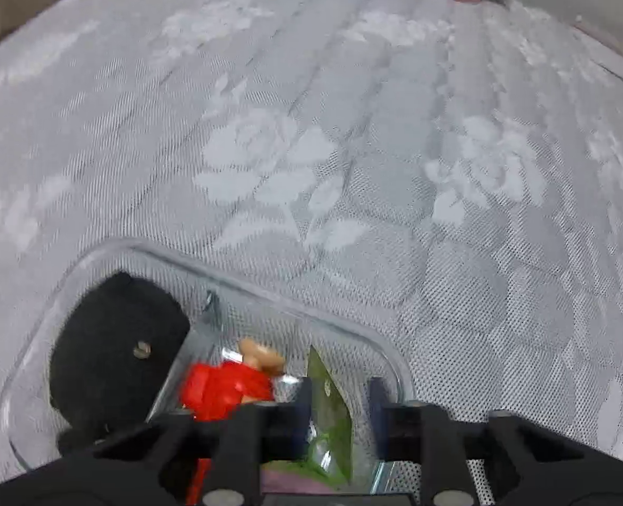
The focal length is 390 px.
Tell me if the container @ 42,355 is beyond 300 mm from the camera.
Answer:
no
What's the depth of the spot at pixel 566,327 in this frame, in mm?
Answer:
262 mm
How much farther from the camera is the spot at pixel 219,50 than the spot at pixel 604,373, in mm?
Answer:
163 mm
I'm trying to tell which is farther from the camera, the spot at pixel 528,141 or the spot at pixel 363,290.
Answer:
the spot at pixel 528,141
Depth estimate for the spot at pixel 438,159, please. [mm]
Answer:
341 mm
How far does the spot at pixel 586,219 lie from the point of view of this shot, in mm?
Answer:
335 mm
